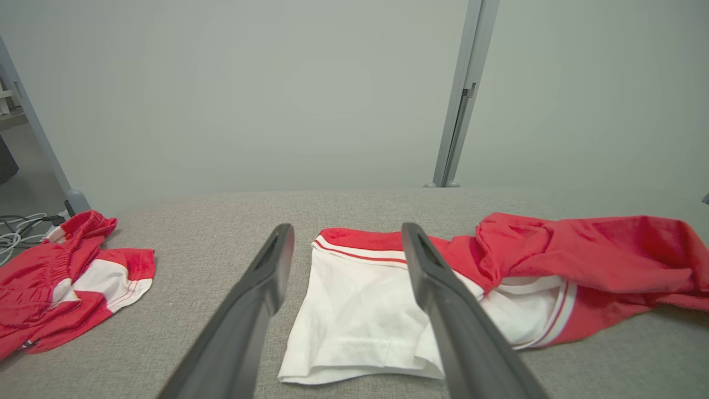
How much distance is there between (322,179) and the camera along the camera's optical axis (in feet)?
2.431

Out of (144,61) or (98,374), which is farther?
(144,61)

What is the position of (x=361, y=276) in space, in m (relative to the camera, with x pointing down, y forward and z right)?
(0.057, 0.238, 0.006)

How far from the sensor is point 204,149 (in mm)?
667

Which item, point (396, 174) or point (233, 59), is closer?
point (233, 59)

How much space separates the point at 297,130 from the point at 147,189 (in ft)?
1.427

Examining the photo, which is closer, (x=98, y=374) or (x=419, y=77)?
(x=98, y=374)

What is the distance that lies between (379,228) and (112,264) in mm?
276

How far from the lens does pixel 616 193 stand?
0.481 m

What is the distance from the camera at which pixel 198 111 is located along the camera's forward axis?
2.036ft

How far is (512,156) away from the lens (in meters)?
0.768

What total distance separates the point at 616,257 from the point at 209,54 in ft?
2.422

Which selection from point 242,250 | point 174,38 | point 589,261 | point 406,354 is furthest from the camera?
point 174,38

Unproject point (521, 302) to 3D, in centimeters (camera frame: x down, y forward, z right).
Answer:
(7.0, 20.6, 12.8)

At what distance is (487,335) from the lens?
0.061m

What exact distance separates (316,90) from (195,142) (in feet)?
1.058

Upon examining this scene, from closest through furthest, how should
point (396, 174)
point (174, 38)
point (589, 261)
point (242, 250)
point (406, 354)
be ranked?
1. point (406, 354)
2. point (589, 261)
3. point (242, 250)
4. point (174, 38)
5. point (396, 174)

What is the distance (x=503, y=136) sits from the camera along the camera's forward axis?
2.410 ft

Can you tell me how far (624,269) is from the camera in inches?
8.58

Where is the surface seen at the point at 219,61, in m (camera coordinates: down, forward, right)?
(-0.324, 0.574, -0.293)

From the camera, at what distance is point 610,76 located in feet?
2.176

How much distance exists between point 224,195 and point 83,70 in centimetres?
48.1

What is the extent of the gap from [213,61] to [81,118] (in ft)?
1.139
